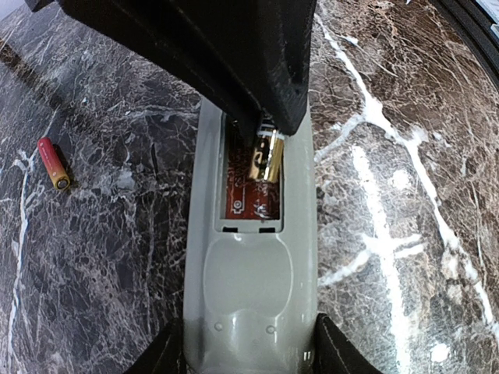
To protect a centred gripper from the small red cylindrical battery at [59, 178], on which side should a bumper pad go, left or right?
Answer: Left
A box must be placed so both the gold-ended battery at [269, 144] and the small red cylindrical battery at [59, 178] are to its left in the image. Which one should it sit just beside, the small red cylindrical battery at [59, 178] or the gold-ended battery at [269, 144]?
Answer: The gold-ended battery
